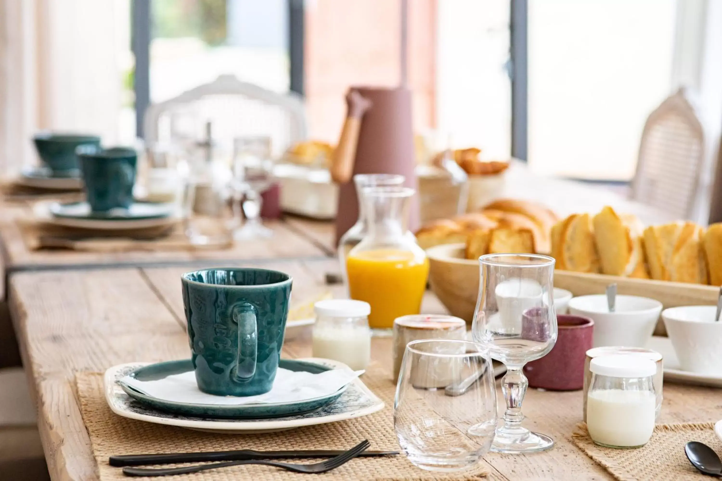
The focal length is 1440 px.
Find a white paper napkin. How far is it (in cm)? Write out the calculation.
Position in the image: (276, 394)
Opposite edges: (125, 383), (363, 372)
Apparent span = √((363 − 125)² + (383 − 372)²) = 238 px
Physical span ≈ 19.2 cm
Distance = focal length × physical span / apparent span = 1440 × 19.2 / 238 = 116.2 cm
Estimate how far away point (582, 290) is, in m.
1.405
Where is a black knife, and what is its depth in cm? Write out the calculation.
Position in the image: (229, 456)
Opposite edges: (108, 460), (396, 451)
Apparent span = √((396 − 108)² + (460 − 451)²) = 288 px
Physical span ≈ 21.2 cm
Distance = focal length × physical span / apparent span = 1440 × 21.2 / 288 = 106.0 cm
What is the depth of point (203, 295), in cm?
111.9
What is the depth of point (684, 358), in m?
1.282
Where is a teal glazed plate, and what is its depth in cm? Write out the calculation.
Position in the image: (227, 409)
Opposite edges: (123, 389), (337, 398)
Apparent span = √((337 − 123)² + (398 − 389)²) = 214 px
Physical span ≈ 16.5 cm
Distance = focal length × physical span / apparent span = 1440 × 16.5 / 214 = 111.0 cm
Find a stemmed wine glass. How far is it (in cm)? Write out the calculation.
Position in the image: (515, 333)
Opposite edges: (514, 254), (517, 451)
Apparent span = √((517 − 514)² + (451 − 254)²) = 197 px
Physical span ≈ 15.4 cm
Distance = focal length × physical span / apparent span = 1440 × 15.4 / 197 = 112.6 cm
